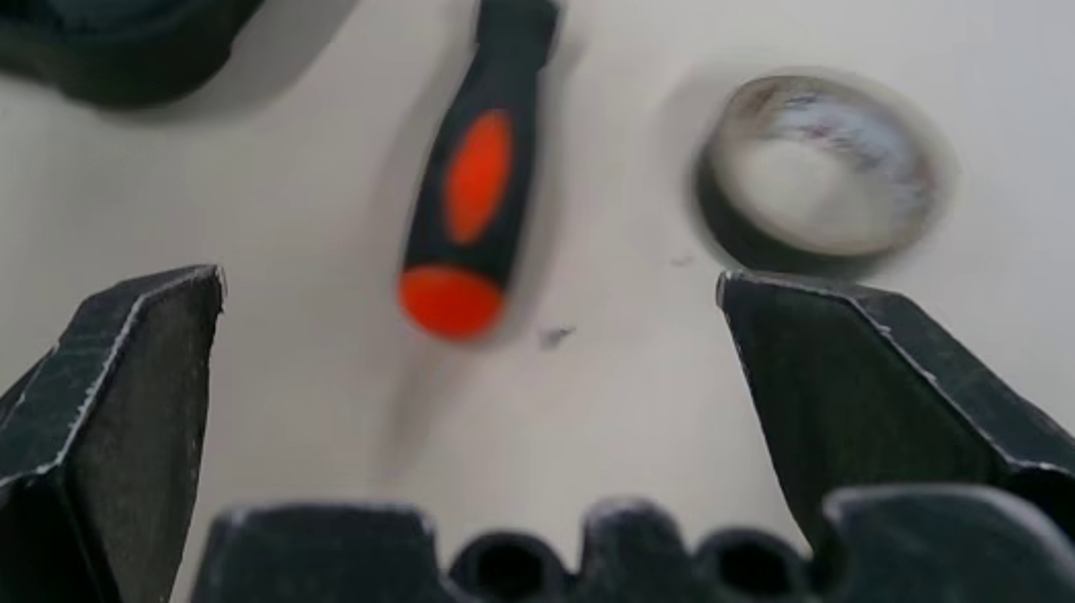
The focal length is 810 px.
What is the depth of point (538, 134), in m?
0.183
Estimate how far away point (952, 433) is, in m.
0.063
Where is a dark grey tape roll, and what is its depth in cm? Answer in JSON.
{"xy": [891, 165], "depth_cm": 17.8}
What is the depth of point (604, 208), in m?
0.179
